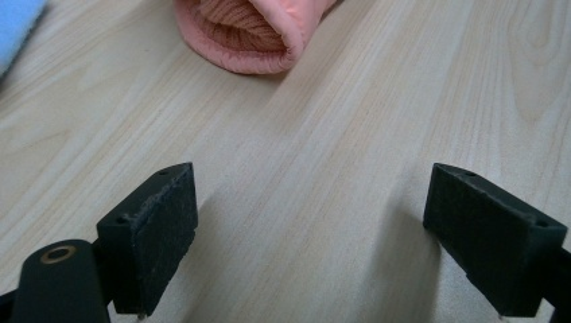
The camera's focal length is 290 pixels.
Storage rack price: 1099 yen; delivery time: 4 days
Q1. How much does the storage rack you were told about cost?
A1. The storage rack costs 1099 yen.

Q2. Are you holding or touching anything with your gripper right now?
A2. No, my gripper is open and there is nothing between its fingers.

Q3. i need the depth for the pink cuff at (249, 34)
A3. 122 mm

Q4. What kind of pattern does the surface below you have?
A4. Pale wood grain

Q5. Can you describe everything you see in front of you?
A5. I see a light wooden surface with my two black gripper fingers reaching in from the left and right. At the top there is a soft pink fabric item, folded or rolled, with a ribbed knit inside. A bit of fuzzy blue material shows in the top left corner.

